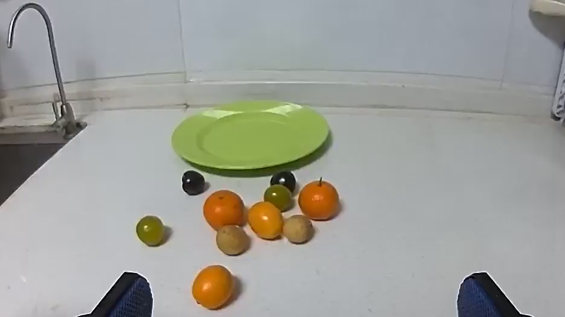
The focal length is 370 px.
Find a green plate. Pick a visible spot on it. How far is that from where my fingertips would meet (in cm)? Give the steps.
Where the fingertips would meet: at (307, 266), depth ≈ 12.9 cm
Green plate: at (247, 134), depth ≈ 52.2 cm
Forward = object depth − fingertip depth = 52.2 − 12.9 = 39.3 cm
Right of the fingertips ≈ -8.2 cm
Down from the fingertips ≈ -7.8 cm
Straight-line distance = √(forward² + right² + down²) = √(39.3² + (-8.2)² + (-7.8)²) = 40.9 cm
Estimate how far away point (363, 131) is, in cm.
54.1
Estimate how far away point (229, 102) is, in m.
0.631
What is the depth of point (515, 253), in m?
0.311
